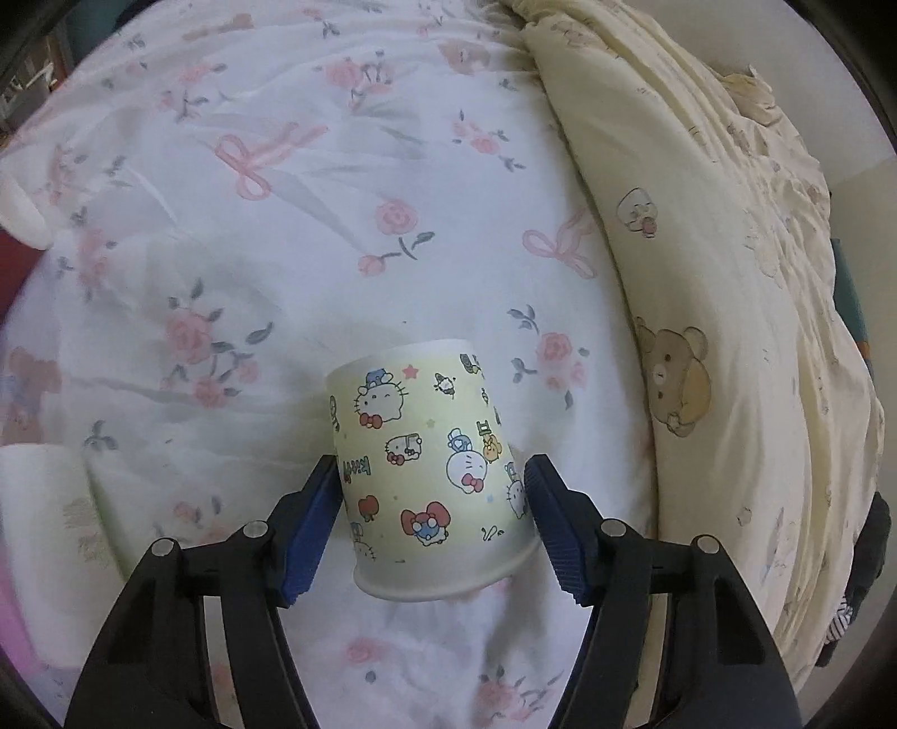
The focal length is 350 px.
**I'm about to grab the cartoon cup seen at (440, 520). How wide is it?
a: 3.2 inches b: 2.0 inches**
b

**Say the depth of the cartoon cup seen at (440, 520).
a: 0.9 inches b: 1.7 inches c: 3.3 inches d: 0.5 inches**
c

